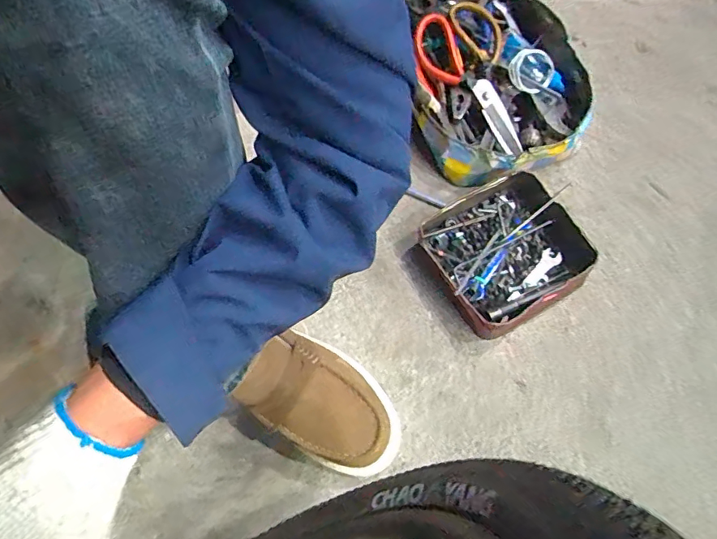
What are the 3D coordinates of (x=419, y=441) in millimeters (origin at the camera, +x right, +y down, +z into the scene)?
(66, 185, 532)

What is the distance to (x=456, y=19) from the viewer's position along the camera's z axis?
0.677m

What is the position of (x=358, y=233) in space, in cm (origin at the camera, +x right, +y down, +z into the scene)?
(0.0, -2.2, 29.9)

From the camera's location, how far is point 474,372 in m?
0.550

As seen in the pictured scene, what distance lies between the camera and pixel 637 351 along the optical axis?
535mm

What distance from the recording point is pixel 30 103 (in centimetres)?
16.7

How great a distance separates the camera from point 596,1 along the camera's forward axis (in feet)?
2.546

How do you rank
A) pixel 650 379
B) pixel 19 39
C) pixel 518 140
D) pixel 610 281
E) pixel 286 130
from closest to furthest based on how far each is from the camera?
pixel 19 39, pixel 286 130, pixel 650 379, pixel 610 281, pixel 518 140

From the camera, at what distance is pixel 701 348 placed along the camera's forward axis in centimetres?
52.6

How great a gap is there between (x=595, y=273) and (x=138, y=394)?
0.503 metres

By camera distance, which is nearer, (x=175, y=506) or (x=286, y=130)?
(x=286, y=130)

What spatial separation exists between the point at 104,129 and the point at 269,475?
44.5 centimetres

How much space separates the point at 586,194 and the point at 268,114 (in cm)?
48.4

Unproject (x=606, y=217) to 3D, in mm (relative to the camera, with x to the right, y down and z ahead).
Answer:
(300, -62, 600)

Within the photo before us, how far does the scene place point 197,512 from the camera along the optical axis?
0.523 meters

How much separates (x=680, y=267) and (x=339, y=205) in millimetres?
467

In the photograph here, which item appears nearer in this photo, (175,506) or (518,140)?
(175,506)

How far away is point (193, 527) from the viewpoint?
20.40 inches

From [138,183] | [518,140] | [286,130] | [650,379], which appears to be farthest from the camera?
[518,140]

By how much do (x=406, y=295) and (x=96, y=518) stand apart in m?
0.406

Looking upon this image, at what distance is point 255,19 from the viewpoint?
8.78 inches

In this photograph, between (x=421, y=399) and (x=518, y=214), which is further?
(x=518, y=214)

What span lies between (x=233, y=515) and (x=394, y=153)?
42.6 cm
